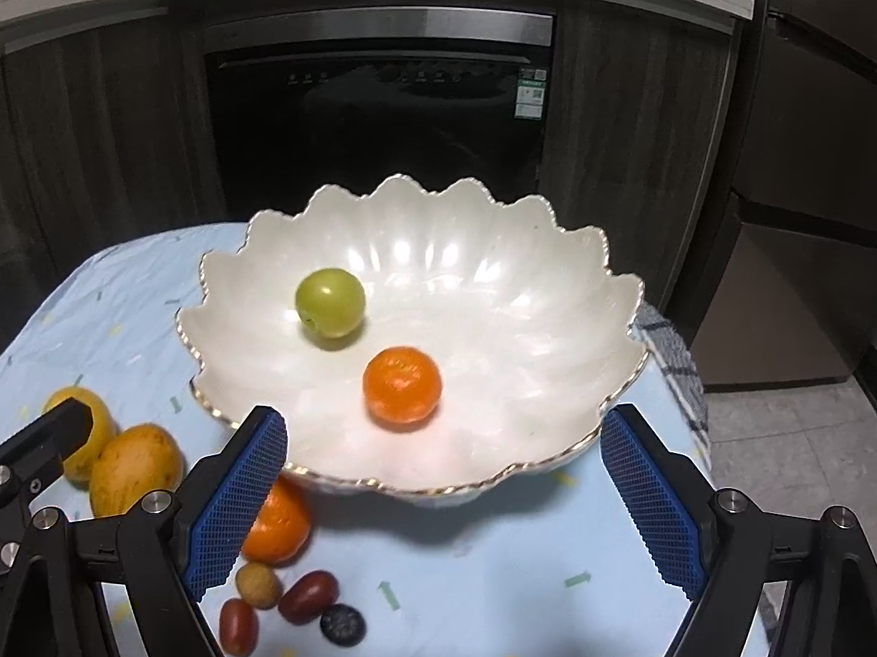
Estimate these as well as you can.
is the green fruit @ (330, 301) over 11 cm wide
no
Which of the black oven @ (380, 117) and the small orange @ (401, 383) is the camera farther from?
the black oven
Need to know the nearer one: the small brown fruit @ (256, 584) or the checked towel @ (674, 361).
the small brown fruit
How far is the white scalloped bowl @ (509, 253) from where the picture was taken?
about 35.4 cm
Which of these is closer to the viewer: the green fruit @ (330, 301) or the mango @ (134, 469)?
the mango
